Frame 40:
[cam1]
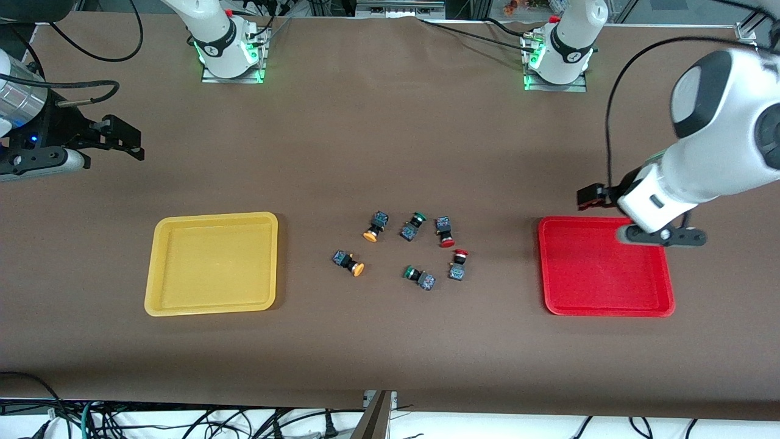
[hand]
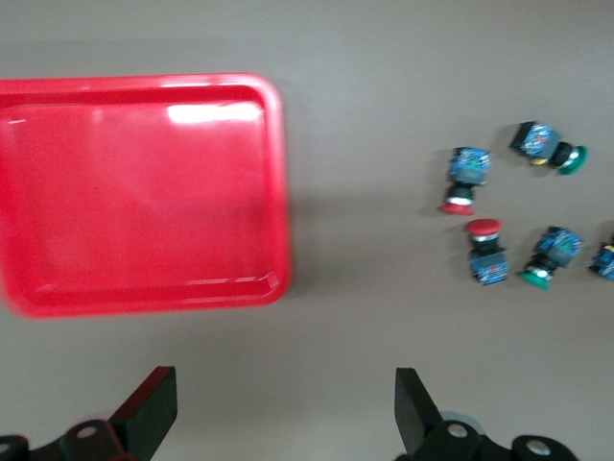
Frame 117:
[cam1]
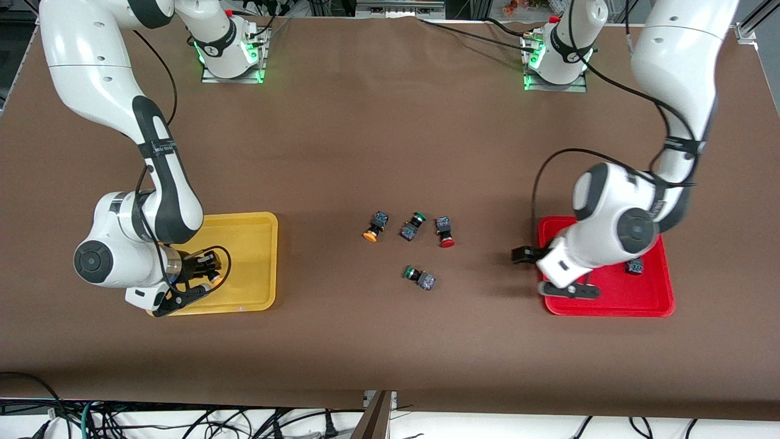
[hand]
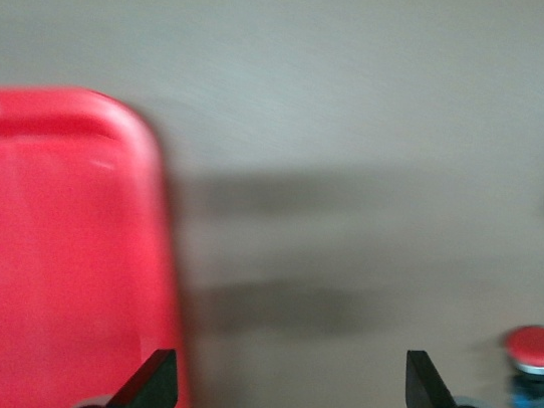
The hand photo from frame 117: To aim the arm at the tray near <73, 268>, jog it 14 centimetres left and 2 centimetres up.
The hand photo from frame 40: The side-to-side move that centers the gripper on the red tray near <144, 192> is 19 centimetres left.
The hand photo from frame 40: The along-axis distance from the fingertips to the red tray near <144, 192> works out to 28 centimetres.
